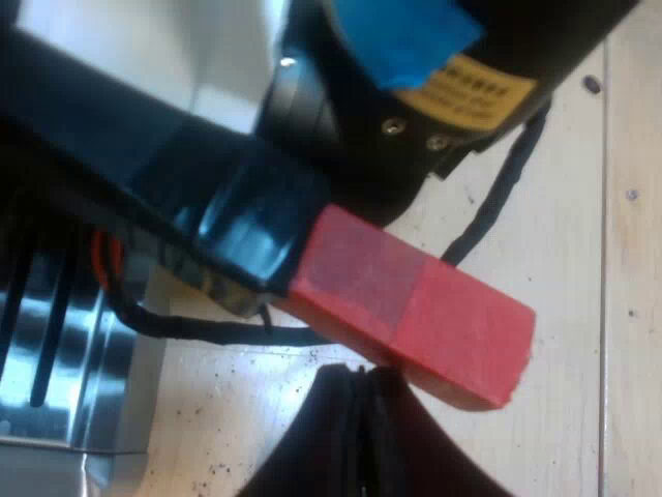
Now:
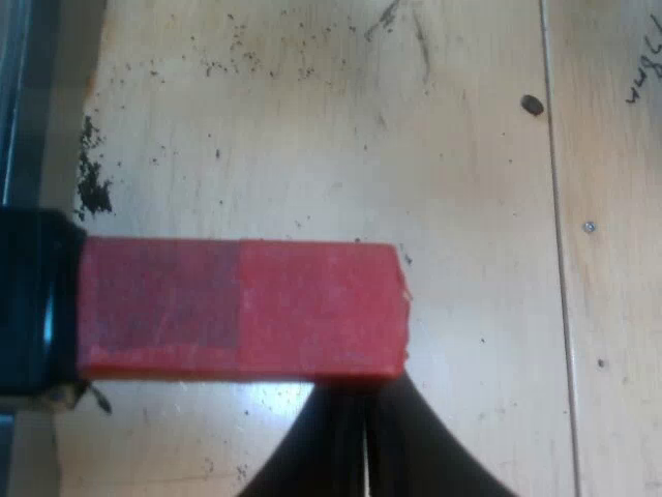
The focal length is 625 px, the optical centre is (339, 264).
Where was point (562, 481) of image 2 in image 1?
[589, 410]
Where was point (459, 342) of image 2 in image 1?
[508, 278]
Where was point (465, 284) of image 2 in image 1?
[518, 229]
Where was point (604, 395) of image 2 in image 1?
[632, 341]
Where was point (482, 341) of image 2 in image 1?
[528, 280]
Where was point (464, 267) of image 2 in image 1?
[518, 215]
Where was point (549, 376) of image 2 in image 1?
[585, 318]
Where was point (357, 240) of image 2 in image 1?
hidden
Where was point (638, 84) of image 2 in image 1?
out of view
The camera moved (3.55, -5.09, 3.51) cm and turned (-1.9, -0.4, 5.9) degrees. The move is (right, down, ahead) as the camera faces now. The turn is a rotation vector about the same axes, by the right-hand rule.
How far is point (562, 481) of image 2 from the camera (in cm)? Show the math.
In image 1: (589, 410)
Lens distortion: small
Corrected for the turn = (589, 410) rotated by (1.9, 0.4, -5.9) degrees = (605, 362)
Disparity in y = 362 - 481 = -119 px
Pixels from centre = 362 - 264 = 98 px
Depth = (focal length · move down - pixels from centre · move ahead) / disparity = (625 · (-5.09) - 98 · 3.51) / (-119) = (-3181.25 - 343.98) / (-119) = -3525.23 / (-119) = 29.6 cm
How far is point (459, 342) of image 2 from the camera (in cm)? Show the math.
In image 1: (508, 278)
Lens distortion: small
Corrected for the turn = (508, 278) rotated by (1.9, 0.4, -5.9) degrees = (512, 240)
Disparity in y = 240 - 342 = -102 px
Pixels from centre = 240 - 264 = -24 px
Depth = (focal length · move down - pixels from centre · move ahead) / disparity = (625 · (-5.09) - (-24) · 3.51) / (-102) = (-3181.25 - (-84.24)) / (-102) = -3097.01 / (-102) = 30.4 cm
